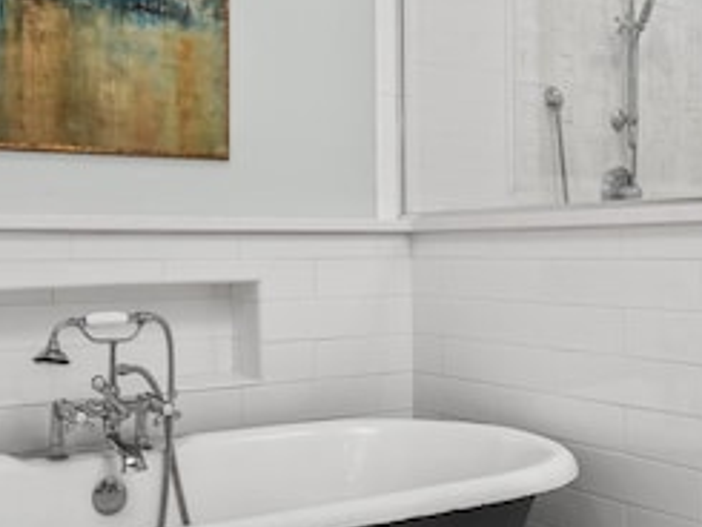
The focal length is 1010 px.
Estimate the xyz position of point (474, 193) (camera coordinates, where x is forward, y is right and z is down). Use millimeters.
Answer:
(2702, 330, -188)

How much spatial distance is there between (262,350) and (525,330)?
0.67 meters

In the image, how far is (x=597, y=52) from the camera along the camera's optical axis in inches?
99.4

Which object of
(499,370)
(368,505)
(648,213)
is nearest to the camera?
(368,505)

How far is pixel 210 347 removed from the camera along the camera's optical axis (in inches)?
103

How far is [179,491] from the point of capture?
2.13 m

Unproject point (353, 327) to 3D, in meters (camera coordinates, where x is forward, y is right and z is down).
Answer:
(2.75, 0.01, 0.17)

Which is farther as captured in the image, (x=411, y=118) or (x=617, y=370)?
(x=411, y=118)

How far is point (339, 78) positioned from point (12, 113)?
909 millimetres

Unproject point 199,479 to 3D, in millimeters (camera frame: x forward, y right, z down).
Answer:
(2220, -330, 471)

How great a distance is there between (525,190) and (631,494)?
0.80 meters

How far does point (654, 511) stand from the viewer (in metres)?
2.10

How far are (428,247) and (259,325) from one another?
1.74 ft

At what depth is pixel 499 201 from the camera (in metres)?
2.61

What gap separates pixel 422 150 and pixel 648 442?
111 cm

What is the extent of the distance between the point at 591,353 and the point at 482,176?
0.64 m

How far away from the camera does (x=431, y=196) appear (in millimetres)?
2827

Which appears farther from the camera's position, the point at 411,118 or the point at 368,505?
the point at 411,118

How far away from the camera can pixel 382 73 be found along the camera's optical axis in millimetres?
2889

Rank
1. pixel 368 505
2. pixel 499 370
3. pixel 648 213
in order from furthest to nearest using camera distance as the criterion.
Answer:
pixel 499 370 > pixel 648 213 > pixel 368 505

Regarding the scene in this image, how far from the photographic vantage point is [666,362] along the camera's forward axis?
6.83ft

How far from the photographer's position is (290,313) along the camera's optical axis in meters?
2.65

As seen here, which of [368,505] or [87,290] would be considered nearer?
[368,505]
